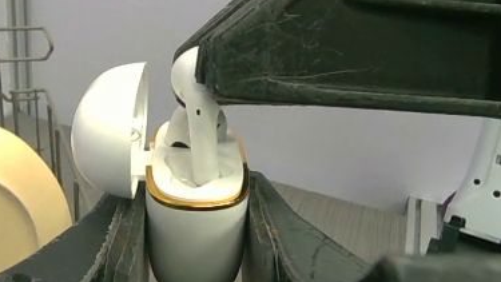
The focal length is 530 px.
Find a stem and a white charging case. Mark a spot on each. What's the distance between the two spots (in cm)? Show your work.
Stem: at (205, 145), depth ≈ 10.8 cm
White charging case: at (197, 242), depth ≈ 10.6 cm
Gap in the image plane ≈ 2.0 cm
Depth gap = 10.8 - 10.6 = 0.2 cm
Distance = sqrt(gap in the image plane^2 + depth gap^2) = sqrt(2.0^2 + 0.2^2) = 2.0 cm
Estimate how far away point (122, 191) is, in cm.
11.2
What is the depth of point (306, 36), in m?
0.11
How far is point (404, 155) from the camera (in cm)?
77.3
